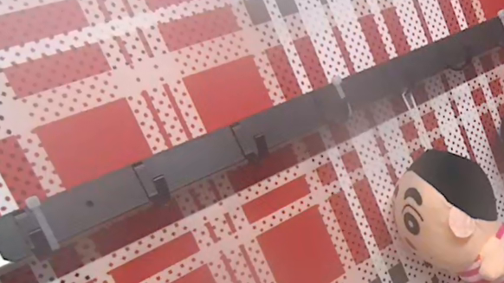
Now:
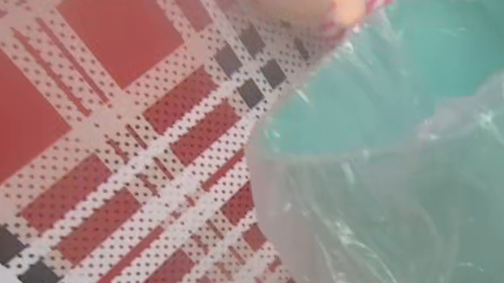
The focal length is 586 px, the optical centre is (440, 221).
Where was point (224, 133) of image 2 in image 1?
out of view
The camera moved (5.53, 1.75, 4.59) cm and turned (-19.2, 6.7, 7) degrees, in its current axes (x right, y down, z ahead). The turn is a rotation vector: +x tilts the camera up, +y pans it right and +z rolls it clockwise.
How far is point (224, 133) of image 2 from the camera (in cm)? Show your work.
Match in image 1: out of view, so can't triangulate
Depth ≈ 54.6 cm
